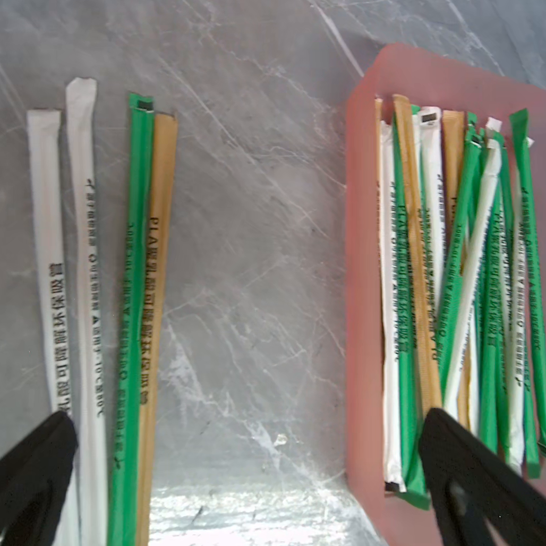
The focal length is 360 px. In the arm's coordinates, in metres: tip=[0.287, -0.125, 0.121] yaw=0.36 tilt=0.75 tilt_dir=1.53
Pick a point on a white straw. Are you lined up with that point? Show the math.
White straw: pixel (93, 473)
Where the gripper would land if it went straight down: (186, 369)
Gap right in the image ≈ -0.043 m
Gap up in the image ≈ -0.041 m
Image right, in the arm's axes = (cos(yaw), sin(yaw)) = (cos(0.36), sin(0.36)) = (0.936, 0.352)
Image up, in the arm's axes = (-sin(yaw), cos(yaw)) = (-0.352, 0.936)
Move = gap right × image right + gap up × image up = -0.043 × (0.936, 0.352) + (-0.041) × (-0.352, 0.936) = (-0.026, -0.054) m
Goal = tip + move = (0.287, -0.125) + (-0.026, -0.054) = (0.261, -0.179) m
Distance to move = √((-0.026)² + (-0.054)²) = 0.060 m
Lined up (within 0.02 m)? 0.060 ≥ 0.02, so no
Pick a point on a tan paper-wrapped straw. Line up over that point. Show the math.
Tan paper-wrapped straw: pixel (163, 150)
Where the gripper would land if it went straight down: (186, 369)
Gap right in the image ≈ -0.018 m
Gap up in the image ≈ 0.114 m
Image right, in the arm's axes = (cos(yaw), sin(yaw)) = (cos(0.36), sin(0.36)) = (0.936, 0.352)
Image up, in the arm's axes = (-sin(yaw), cos(yaw)) = (-0.352, 0.936)
Move = gap right × image right + gap up × image up = -0.018 × (0.936, 0.352) + 0.114 × (-0.352, 0.936) = (-0.057, 0.100) m
Goal = tip + move = (0.287, -0.125) + (-0.057, 0.100) = (0.230, -0.025) m
Distance to move = √((-0.057)² + 0.100²) = 0.115 m
Lined up before moving (within 0.02 m)? 0.115 ≥ 0.02, so no
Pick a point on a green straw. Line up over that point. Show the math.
Green straw: pixel (142, 112)
Where the gripper would land if it went straight down: (186, 369)
Gap right in the image ≈ -0.031 m
Gap up in the image ≈ 0.134 m
Image right, in the arm's axes = (cos(yaw), sin(yaw)) = (cos(0.36), sin(0.36)) = (0.936, 0.352)
Image up, in the arm's axes = (-sin(yaw), cos(yaw)) = (-0.352, 0.936)
Move = gap right × image right + gap up × image up = -0.031 × (0.936, 0.352) + 0.134 × (-0.352, 0.936) = (-0.076, 0.115) m
Goal = tip + move = (0.287, -0.125) + (-0.076, 0.115) = (0.211, -0.010) m
Distance to move = √((-0.076)² + 0.115²) = 0.138 m
Lined up before moving (within 0.02 m)? 0.138 ≥ 0.02, so no
